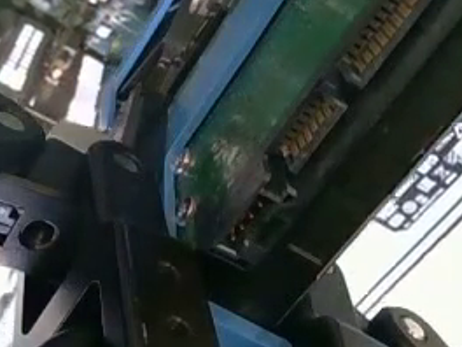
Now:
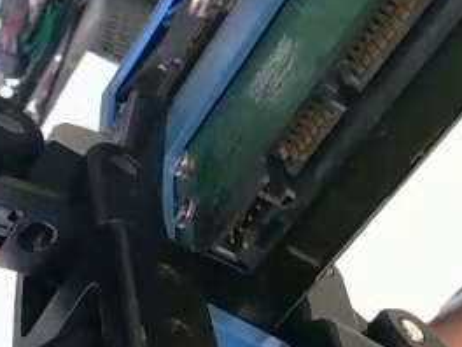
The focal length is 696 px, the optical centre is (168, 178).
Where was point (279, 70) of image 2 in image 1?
moved
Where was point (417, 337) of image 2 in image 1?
on the gripper
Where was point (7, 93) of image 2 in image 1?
out of view
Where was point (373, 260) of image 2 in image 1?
out of view
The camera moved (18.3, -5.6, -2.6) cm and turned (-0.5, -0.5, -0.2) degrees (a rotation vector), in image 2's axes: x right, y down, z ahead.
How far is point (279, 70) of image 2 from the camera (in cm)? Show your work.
Match in image 1: it moved, so can't triangulate
Depth ≈ 11.3 cm
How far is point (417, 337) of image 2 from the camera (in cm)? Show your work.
Match in image 1: it moves with the camera, so can't triangulate
Depth ≈ 12.0 cm
